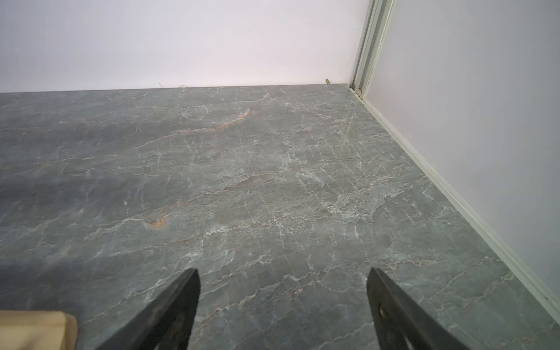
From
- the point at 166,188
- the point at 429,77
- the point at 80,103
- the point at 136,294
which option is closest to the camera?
the point at 136,294

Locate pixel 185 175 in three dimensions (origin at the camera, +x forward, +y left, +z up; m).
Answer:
(0.233, 0.114, -0.006)

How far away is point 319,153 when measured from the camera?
0.27 metres

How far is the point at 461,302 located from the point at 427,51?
1.099 ft

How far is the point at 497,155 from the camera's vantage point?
0.765 ft

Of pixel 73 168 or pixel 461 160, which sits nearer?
pixel 73 168

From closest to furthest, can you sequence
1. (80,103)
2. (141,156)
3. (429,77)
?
(141,156)
(429,77)
(80,103)

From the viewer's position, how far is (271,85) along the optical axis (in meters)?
0.42

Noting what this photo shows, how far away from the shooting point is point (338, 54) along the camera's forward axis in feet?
1.45

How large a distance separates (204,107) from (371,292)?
349 millimetres

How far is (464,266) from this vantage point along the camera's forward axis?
0.17 meters

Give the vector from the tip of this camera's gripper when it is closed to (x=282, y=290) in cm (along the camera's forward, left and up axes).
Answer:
(5.7, 0.0, -3.6)

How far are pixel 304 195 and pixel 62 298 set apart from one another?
21.1cm

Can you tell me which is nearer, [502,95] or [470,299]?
[470,299]

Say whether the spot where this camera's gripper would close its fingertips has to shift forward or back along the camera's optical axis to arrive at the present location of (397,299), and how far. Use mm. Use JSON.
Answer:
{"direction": "back", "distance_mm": 20}

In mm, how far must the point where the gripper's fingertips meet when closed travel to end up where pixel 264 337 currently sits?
67

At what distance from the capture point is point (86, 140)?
10.79 inches

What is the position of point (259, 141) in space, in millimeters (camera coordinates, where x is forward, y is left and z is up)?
(282, 31, 38)

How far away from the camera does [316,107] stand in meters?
0.36

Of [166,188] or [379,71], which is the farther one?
[379,71]

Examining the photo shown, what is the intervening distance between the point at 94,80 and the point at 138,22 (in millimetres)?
149

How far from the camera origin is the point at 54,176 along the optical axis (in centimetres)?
22.6

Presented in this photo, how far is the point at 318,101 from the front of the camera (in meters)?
0.38

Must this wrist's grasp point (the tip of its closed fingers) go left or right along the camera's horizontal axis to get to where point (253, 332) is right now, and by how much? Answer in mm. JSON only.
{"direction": "left", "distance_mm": 20}

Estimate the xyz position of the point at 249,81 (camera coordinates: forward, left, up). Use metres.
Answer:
(0.442, 0.073, 0.187)

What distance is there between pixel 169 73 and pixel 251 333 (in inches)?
17.93

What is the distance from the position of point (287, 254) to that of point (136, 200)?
16.6 centimetres
